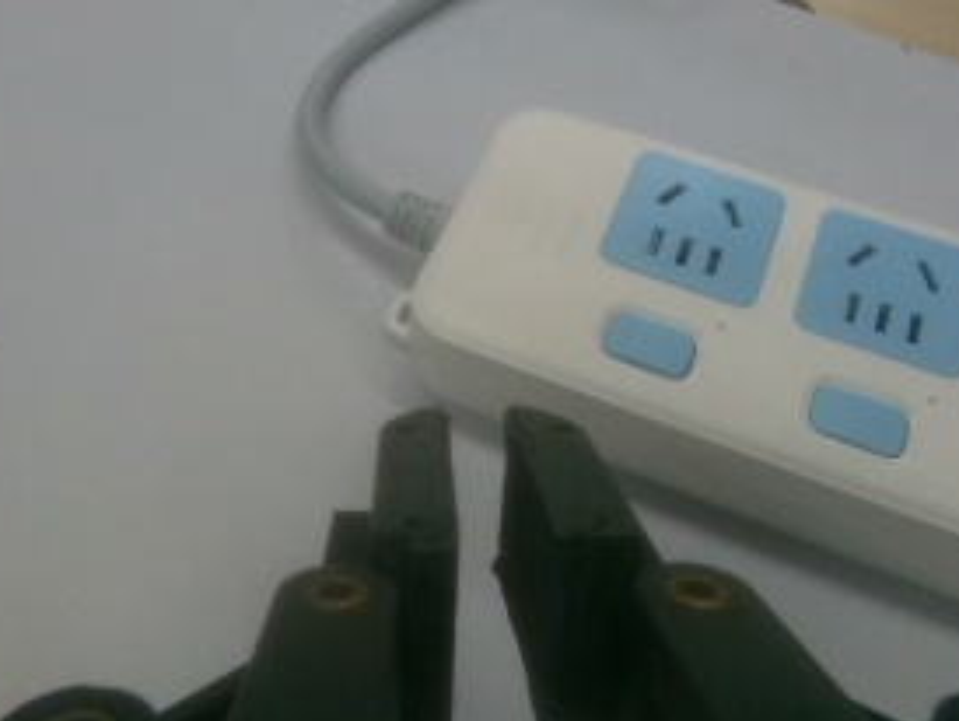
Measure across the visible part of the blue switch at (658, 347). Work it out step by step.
Actual span ≈ 1.9 cm
Opposite edges: (604, 329), (693, 359)
Apparent span = sqrt((693 - 604)^2 + (359 - 329)^2) = 94 px
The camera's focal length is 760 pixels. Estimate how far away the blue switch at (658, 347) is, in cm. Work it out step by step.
Depth = focal length * actual span / apparent span = 760 * 1.9 / 94 = 15.4 cm
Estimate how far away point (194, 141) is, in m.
0.219
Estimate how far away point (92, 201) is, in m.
0.211
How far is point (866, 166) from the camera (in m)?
0.213
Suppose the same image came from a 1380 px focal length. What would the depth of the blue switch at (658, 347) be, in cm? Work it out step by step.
Depth = focal length * actual span / apparent span = 1380 * 1.9 / 94 = 27.9 cm
